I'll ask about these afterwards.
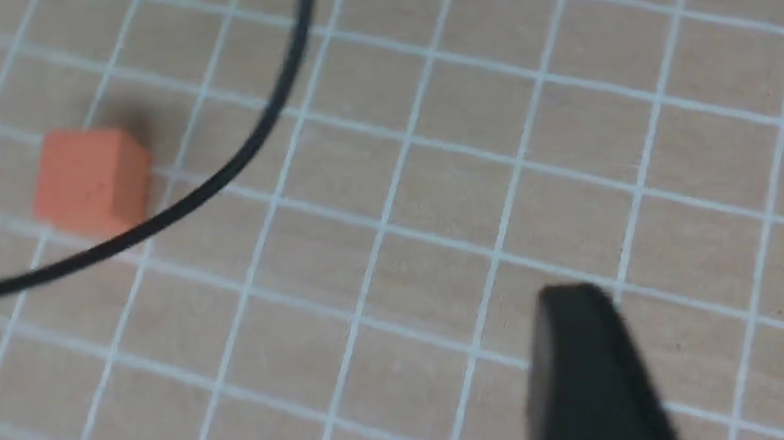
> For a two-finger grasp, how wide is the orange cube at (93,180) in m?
around 0.047 meters
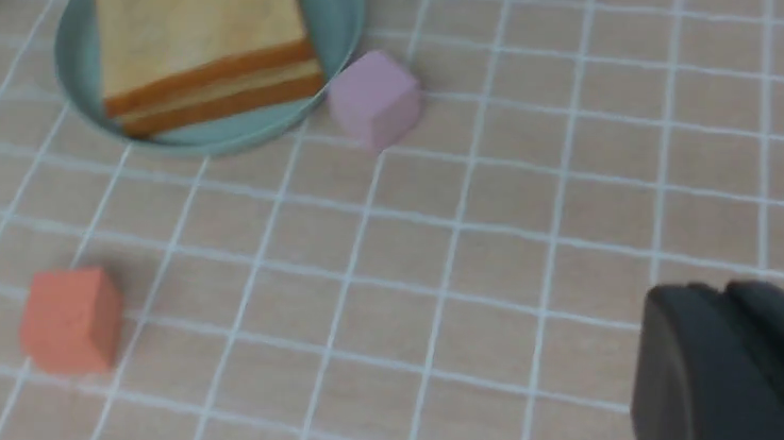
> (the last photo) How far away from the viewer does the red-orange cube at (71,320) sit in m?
around 0.456 meters
